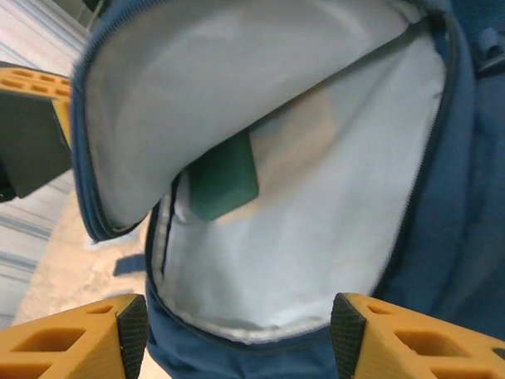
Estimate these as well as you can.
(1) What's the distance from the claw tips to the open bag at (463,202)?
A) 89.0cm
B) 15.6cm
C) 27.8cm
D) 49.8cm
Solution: B)
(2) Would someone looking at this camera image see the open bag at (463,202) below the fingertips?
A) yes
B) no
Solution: B)
